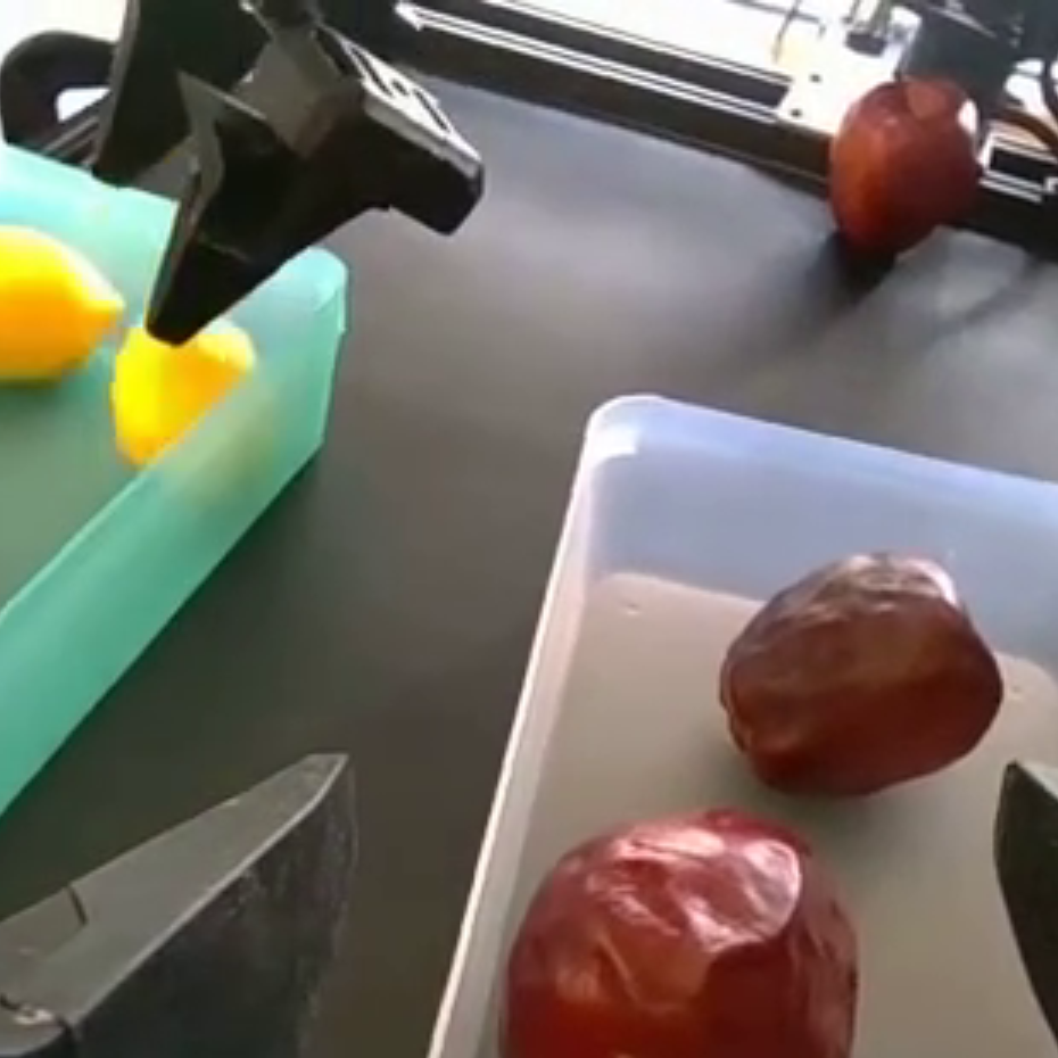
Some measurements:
- If this photo were flipped horizontally, which side would the yellow lemon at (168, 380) be on, right or left?
- right
- If the photo were rotated a quarter turn clockwise, would the yellow lemon end up nearer the top or bottom?
- top
